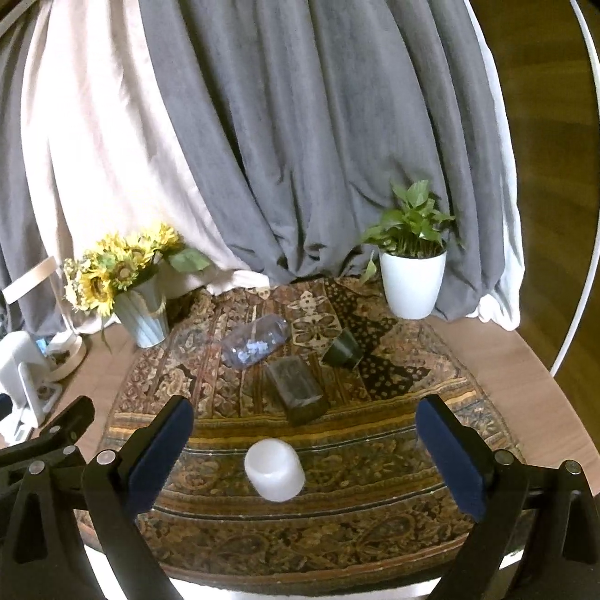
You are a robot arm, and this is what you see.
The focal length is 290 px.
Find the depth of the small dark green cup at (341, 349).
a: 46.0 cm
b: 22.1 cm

a

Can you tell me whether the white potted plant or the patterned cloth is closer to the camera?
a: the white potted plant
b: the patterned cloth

b

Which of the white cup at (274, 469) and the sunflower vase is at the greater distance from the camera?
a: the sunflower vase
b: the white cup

a

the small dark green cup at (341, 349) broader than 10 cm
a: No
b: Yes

a

